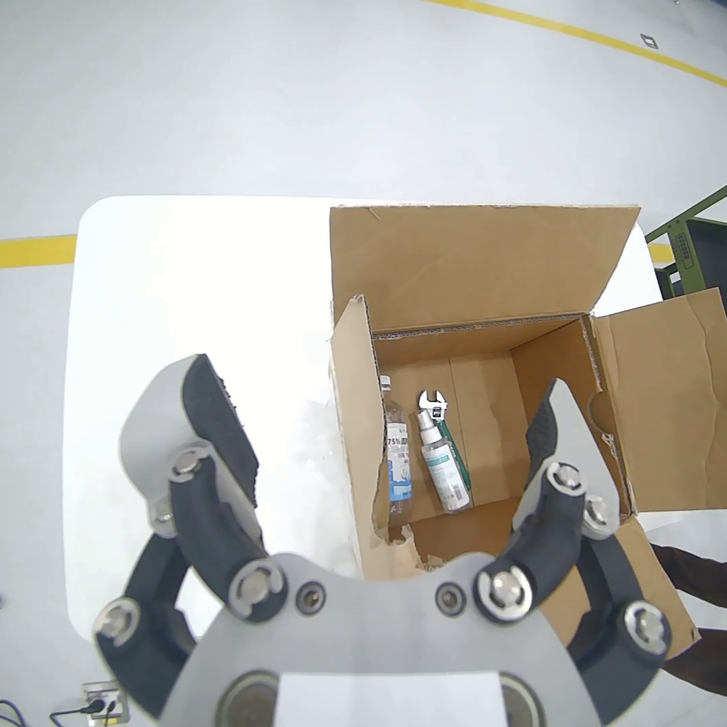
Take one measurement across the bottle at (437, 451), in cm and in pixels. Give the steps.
Real size: about 14.3 cm
Endpoints: (423, 409), (458, 511)
Size in the image = sqrt((458 - 423)^2 + (511 - 409)^2) = 108 px
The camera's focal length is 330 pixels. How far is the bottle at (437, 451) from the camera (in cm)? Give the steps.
Distance = focal length * real size / size in the image = 330 * 14.3 / 108 = 43.7 cm
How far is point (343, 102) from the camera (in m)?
1.33
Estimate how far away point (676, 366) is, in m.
0.34
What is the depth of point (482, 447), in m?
0.49
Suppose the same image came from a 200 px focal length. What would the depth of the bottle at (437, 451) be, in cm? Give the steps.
Distance = focal length * real size / size in the image = 200 * 14.3 / 108 = 26.5 cm
